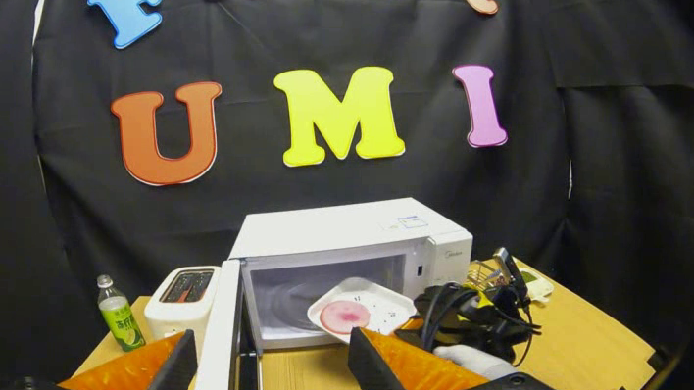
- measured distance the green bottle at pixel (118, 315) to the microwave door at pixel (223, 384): 374 mm
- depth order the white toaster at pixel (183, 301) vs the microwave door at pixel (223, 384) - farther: the white toaster
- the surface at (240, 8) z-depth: 688 mm
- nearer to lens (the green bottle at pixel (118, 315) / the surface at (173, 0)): the green bottle at pixel (118, 315)
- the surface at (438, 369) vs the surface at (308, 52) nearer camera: the surface at (438, 369)
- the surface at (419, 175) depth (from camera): 885 mm
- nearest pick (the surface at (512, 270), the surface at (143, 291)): the surface at (512, 270)
